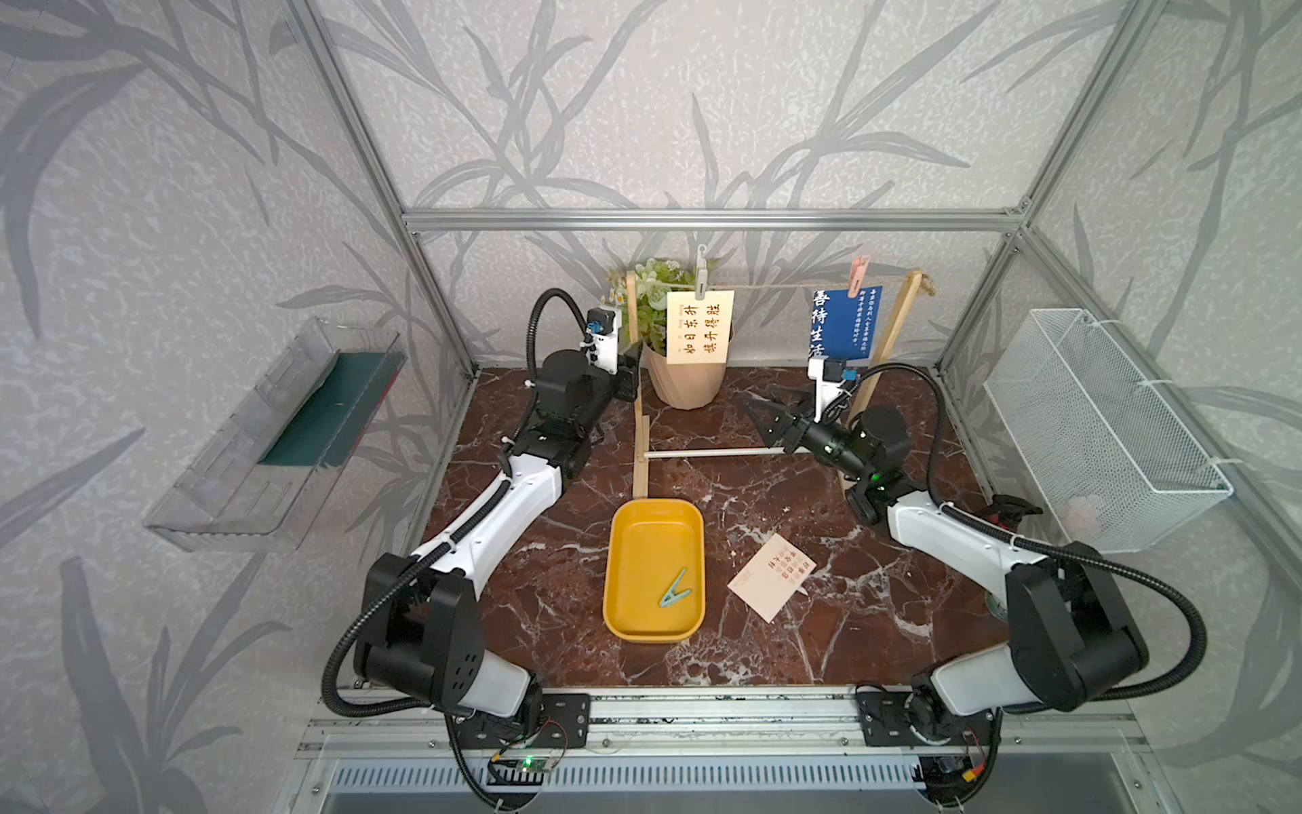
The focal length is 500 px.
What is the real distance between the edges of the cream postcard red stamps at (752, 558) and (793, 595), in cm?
9.3
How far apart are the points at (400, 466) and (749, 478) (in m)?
0.702
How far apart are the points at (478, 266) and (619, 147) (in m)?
0.404
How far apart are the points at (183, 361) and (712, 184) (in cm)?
80.9
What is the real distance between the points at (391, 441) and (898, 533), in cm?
90.6
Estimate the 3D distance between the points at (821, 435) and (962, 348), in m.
0.689
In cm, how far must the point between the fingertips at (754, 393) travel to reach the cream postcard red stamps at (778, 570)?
34.4
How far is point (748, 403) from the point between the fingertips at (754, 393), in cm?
4.5
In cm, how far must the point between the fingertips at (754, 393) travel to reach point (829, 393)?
11.9
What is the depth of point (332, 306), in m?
0.812
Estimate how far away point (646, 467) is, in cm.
103.5
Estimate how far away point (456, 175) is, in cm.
91.4
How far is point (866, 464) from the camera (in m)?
0.669
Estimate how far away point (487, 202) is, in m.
0.953
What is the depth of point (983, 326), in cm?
113.5
